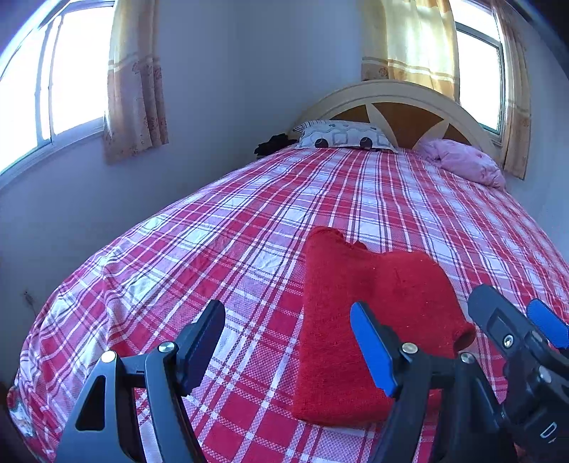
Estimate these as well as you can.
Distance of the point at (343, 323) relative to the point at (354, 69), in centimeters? That's roughly 179 centimeters.
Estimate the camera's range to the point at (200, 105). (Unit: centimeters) It's 123 centimeters away.
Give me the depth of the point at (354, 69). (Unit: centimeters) Maybe 121 centimeters.
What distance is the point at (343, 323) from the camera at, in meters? I'd estimate 0.23 meters.
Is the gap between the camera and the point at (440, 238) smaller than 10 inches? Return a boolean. false
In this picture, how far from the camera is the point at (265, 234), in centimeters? Close to 43 centimeters.
